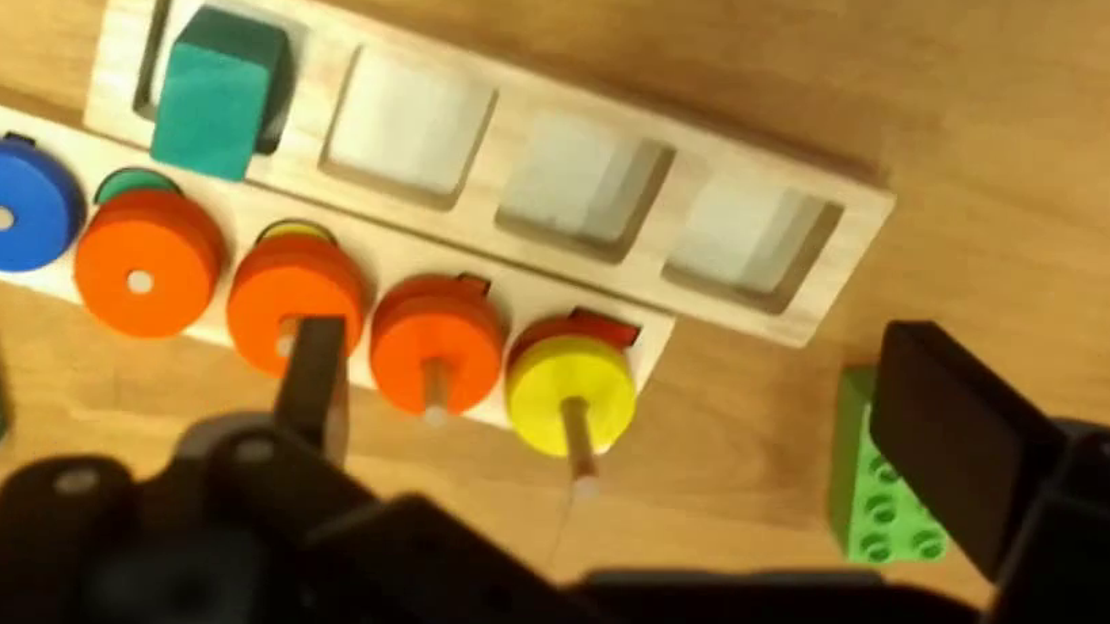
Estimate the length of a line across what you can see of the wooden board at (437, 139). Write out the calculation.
Actual size ≈ 21.2 cm
Endpoints: (103, 25), (845, 279)
Size in the image = sqrt((845 - 103)^2 + (279 - 25)^2) = 784 px
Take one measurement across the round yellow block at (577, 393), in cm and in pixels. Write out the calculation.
Actual size ≈ 3.6 cm
Endpoints: (507, 403), (633, 386)
Size in the image = sqrt((633 - 507)^2 + (403 - 386)^2) = 127 px
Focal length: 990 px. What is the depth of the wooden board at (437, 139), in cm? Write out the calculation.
Depth = focal length * actual size / size in the image = 990 * 21.2 / 784 = 26.8 cm
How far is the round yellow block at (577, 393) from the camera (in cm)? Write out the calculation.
Depth = focal length * actual size / size in the image = 990 * 3.6 / 127 = 28.1 cm
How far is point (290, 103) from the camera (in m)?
0.26
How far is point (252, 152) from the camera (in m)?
0.24
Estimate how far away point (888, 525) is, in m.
0.31
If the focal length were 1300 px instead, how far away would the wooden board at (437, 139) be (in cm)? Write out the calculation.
Depth = focal length * actual size / size in the image = 1300 * 21.2 / 784 = 35.2 cm
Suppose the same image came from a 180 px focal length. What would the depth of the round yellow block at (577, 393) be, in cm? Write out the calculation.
Depth = focal length * actual size / size in the image = 180 * 3.6 / 127 = 5.1 cm
